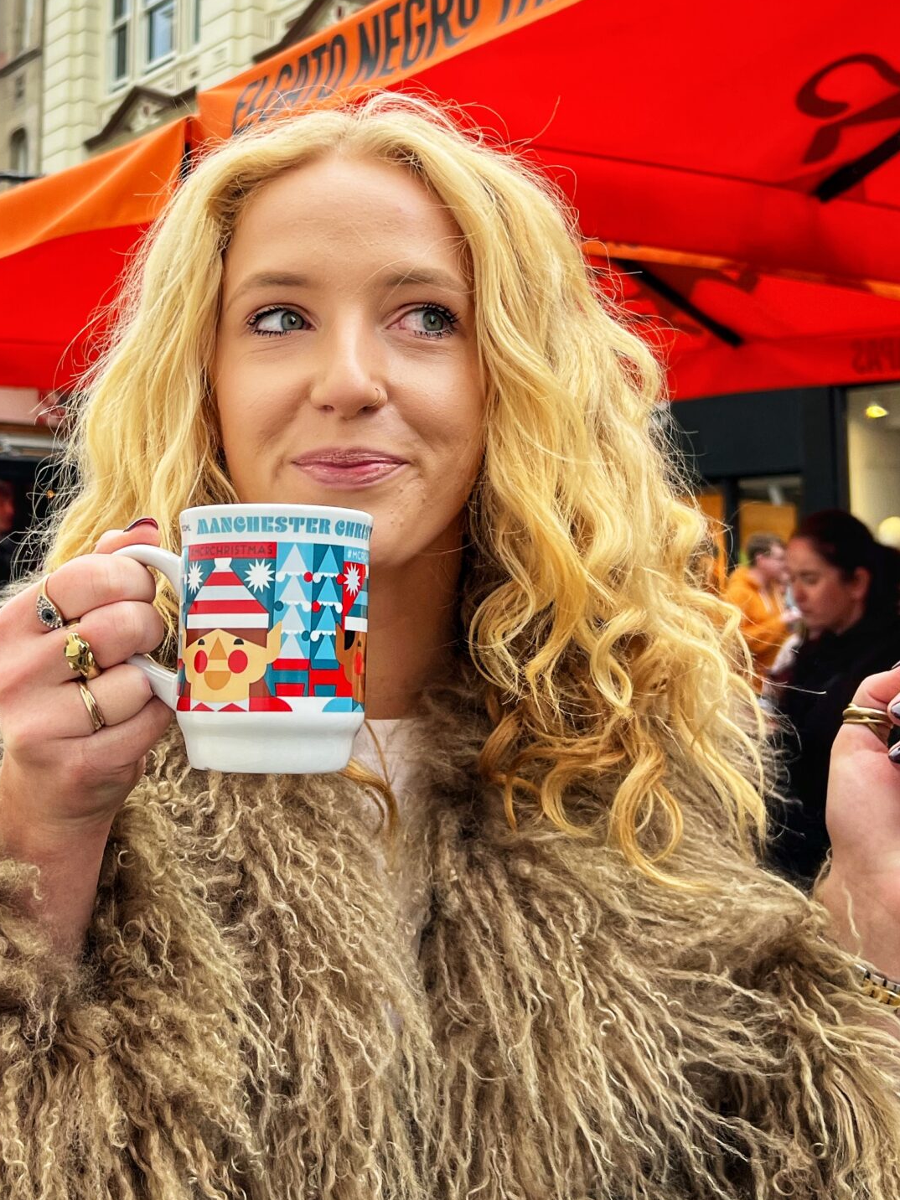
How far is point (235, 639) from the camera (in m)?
1.023
